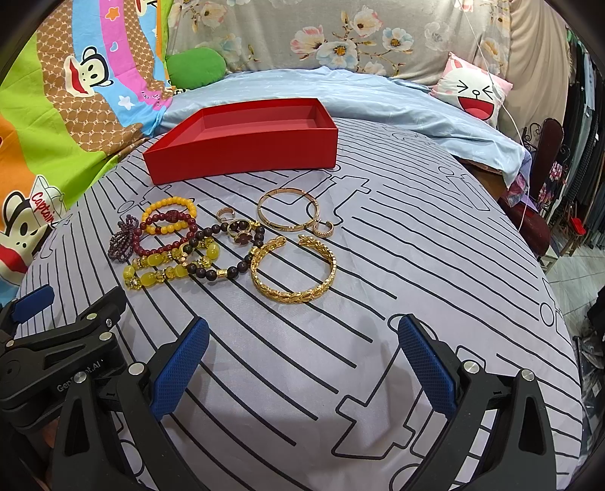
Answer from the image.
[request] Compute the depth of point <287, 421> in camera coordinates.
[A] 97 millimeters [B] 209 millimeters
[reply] [A]
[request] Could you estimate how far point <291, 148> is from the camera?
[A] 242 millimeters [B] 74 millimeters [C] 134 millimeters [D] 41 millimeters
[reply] [A]
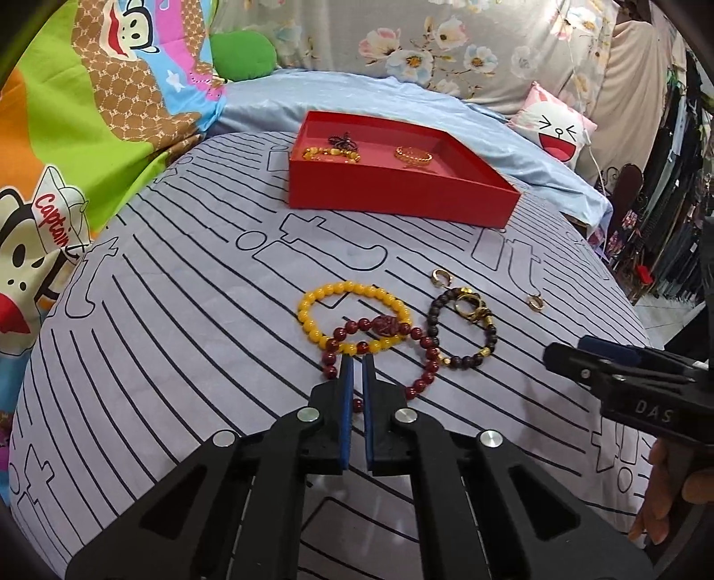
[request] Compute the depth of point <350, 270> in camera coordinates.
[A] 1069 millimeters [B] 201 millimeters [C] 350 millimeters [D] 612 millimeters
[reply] [B]
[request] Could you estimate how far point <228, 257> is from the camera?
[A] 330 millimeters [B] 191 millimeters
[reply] [B]
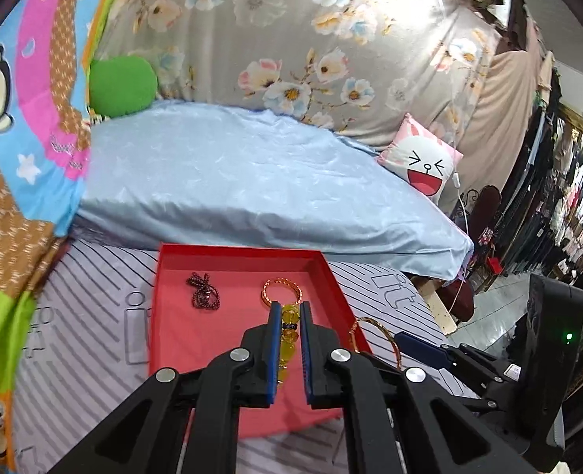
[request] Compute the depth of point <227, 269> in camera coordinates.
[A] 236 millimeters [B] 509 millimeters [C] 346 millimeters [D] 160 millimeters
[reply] [C]
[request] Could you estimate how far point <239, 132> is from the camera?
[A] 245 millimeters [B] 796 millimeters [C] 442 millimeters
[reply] [B]
